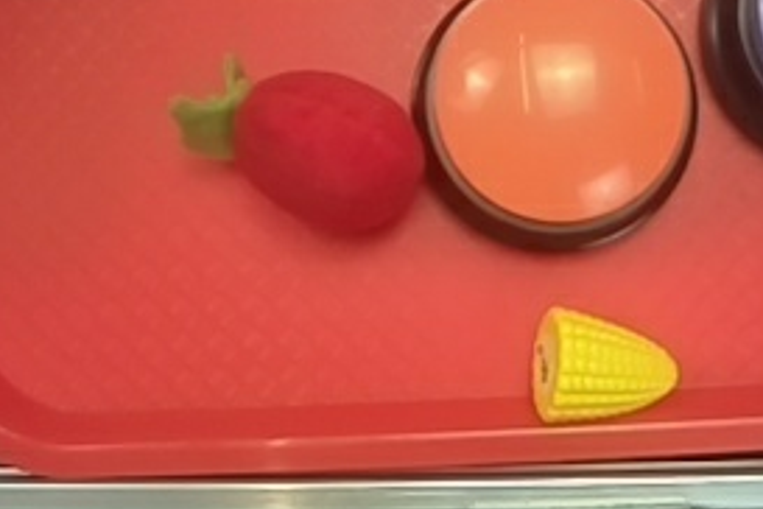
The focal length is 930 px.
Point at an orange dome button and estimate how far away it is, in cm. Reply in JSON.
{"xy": [557, 102], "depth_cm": 25.7}
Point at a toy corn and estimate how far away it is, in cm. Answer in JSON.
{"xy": [602, 367], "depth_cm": 26.6}
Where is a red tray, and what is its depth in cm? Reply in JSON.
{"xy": [18, 362], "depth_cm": 28.7}
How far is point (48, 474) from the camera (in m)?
0.275
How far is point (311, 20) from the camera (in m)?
0.288
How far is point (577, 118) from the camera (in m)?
0.257
